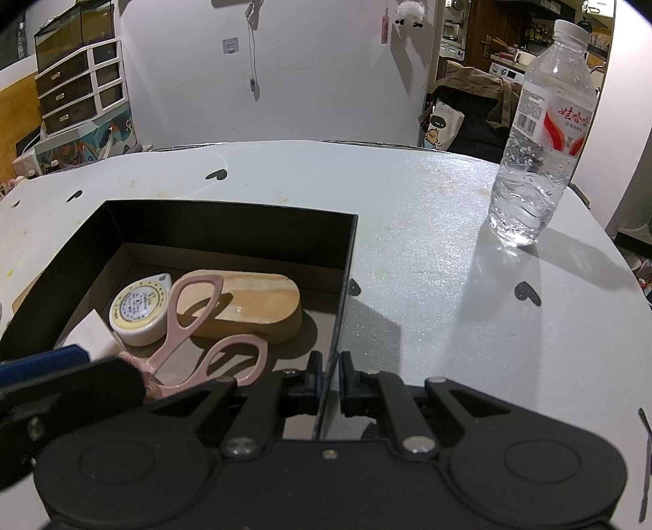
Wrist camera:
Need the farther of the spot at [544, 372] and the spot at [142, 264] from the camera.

the spot at [142, 264]

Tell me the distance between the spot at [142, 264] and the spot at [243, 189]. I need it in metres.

0.133 m

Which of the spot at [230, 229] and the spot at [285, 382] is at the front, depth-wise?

the spot at [285, 382]

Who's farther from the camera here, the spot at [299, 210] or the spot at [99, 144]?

the spot at [99, 144]

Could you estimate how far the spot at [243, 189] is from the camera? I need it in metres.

0.299 m

